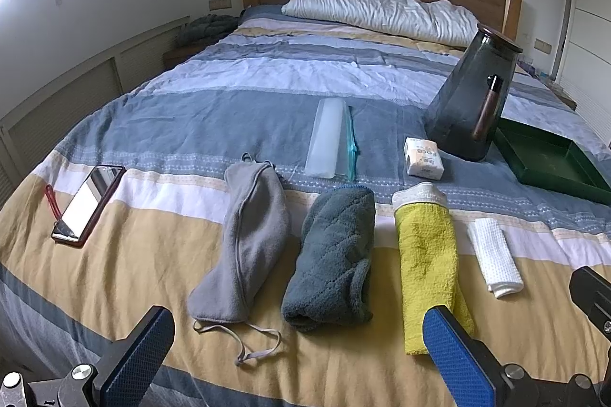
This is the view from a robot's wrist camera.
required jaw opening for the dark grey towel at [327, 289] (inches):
3
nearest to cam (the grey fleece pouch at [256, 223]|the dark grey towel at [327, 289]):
dark grey towel
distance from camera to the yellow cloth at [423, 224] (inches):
12
